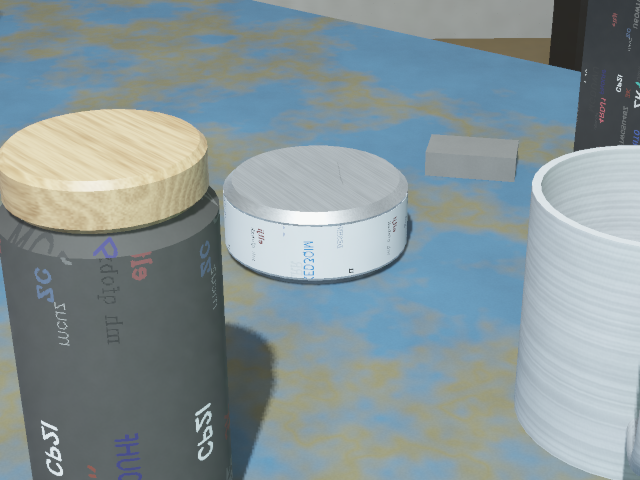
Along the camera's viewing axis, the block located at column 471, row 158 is 60.5cm out.
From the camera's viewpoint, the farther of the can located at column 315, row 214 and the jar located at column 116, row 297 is the can.
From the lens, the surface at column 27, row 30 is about 86.7cm away.
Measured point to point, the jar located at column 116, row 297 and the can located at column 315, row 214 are 19.6cm apart.
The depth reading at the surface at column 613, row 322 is 36.0cm.
